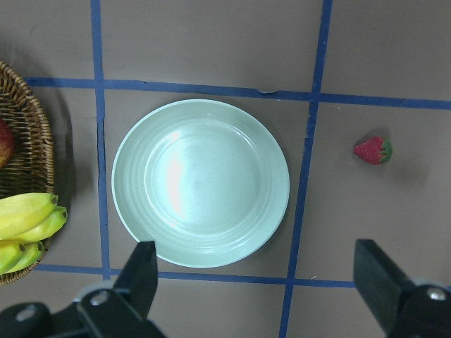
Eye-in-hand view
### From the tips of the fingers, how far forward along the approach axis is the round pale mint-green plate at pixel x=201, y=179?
22.5 cm

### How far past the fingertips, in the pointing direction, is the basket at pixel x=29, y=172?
22.0 cm

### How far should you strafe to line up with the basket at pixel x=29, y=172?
left: 25.1 cm

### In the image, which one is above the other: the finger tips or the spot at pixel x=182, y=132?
the spot at pixel x=182, y=132

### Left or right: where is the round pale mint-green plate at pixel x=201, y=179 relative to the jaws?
left

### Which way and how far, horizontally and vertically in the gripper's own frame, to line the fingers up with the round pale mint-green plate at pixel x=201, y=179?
left: 5.2 cm, down: 2.2 cm

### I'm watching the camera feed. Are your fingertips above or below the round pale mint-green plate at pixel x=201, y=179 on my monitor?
below

